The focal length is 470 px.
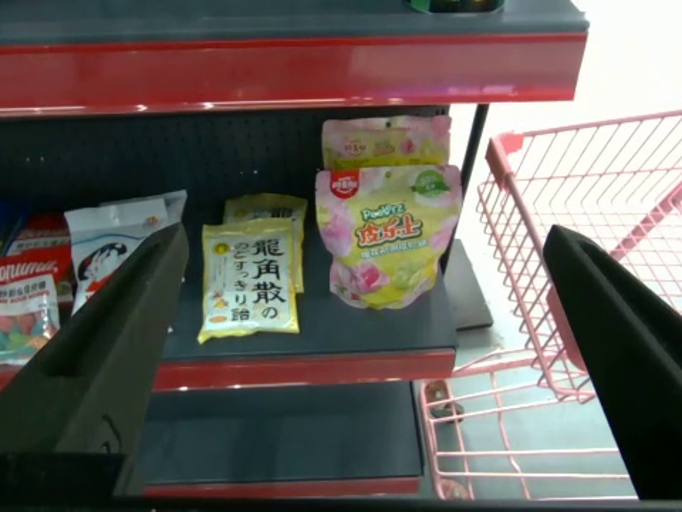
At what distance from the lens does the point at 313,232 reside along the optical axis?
0.721 meters

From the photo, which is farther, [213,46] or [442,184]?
[442,184]

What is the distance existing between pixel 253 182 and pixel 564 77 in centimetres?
52.8

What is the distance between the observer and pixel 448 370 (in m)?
0.625

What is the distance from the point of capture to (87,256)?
0.628m

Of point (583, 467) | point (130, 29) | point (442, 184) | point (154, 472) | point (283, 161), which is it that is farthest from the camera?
point (583, 467)

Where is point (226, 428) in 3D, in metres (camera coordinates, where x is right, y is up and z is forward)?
(-0.231, -0.347, 0.917)

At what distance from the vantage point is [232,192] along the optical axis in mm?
746

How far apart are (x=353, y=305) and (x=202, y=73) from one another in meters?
0.425

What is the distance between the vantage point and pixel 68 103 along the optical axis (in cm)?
27.6

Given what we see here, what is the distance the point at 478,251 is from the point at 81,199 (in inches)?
41.63

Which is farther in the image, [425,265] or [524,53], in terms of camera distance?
[425,265]

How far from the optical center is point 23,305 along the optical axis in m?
0.593

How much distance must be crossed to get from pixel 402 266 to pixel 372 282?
4.3 centimetres

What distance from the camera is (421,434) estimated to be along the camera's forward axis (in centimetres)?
95.5

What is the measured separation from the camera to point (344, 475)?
34.49 inches

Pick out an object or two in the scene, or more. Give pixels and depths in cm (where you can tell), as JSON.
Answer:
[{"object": "yellow bag", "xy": [253, 278], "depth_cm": 63.9}, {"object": "pink cart", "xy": [644, 214]}]

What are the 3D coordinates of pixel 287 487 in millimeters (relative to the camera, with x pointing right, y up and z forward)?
(-102, -435, 864)
